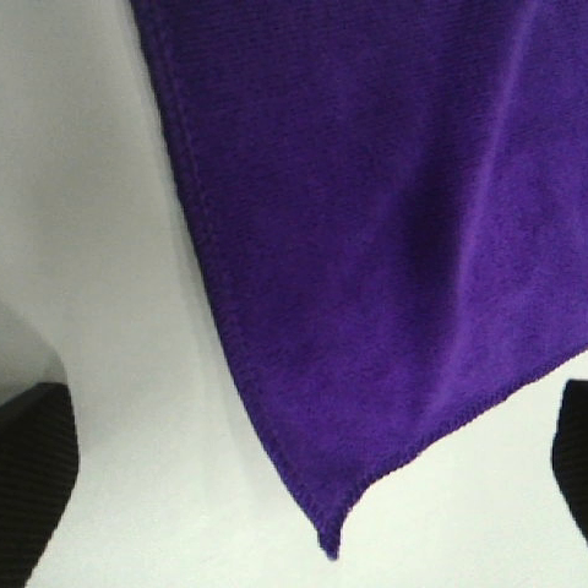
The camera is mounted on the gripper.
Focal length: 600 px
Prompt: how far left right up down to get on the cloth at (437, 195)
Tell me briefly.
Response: Just 3.3 cm right and 3.4 cm up.

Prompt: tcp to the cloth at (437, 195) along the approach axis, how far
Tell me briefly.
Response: Approx. 5.1 cm.

